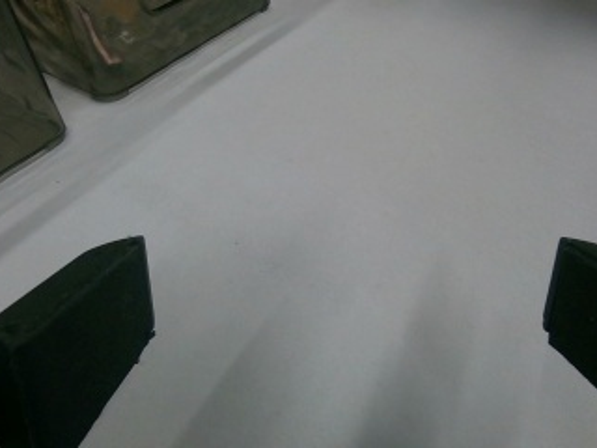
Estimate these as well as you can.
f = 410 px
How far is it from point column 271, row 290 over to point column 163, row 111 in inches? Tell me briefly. Just about 4.5 inches.
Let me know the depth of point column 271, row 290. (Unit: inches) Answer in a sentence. Its depth is about 5.6 inches.
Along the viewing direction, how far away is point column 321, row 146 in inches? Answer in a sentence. It's roughly 7.6 inches from the lens.
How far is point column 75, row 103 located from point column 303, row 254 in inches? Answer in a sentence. My estimate is 5.5 inches.
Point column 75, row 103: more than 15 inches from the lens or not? no
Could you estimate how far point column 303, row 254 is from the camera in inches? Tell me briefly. Estimated at 6.0 inches.
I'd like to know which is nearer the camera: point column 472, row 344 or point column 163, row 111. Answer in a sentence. Point column 472, row 344 is closer.
